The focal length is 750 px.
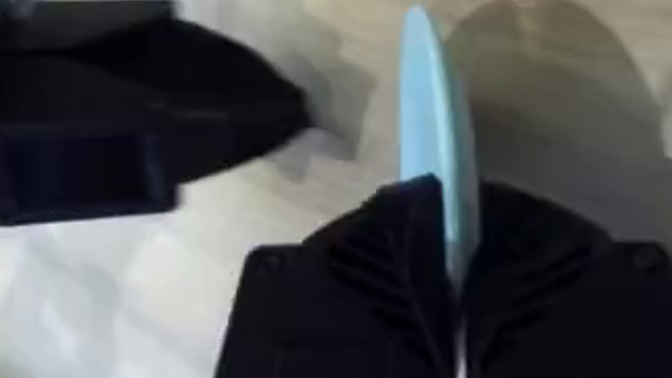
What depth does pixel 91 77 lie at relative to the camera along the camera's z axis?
0.807ft

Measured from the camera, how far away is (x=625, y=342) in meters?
0.122

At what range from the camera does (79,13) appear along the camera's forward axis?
0.278 metres

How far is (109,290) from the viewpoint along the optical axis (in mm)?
452

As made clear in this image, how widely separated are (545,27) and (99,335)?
1.128ft

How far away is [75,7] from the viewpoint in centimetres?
28.3

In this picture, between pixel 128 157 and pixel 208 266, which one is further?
pixel 208 266

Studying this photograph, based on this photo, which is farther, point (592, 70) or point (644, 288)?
point (592, 70)

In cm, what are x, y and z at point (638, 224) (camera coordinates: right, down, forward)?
(9.2, 1.1, 21.9)

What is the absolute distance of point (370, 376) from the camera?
4.88 inches

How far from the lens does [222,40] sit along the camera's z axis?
28.6 cm

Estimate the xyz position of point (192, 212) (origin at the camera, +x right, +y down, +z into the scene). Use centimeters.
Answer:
(-6.8, 1.1, 38.0)

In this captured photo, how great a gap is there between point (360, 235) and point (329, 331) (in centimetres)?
2.9

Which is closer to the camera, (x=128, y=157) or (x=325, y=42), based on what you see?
(x=128, y=157)

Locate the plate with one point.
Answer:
(426,114)

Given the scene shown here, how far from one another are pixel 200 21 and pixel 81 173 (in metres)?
0.128

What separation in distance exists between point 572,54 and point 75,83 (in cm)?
15.2

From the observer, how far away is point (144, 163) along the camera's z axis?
0.789ft
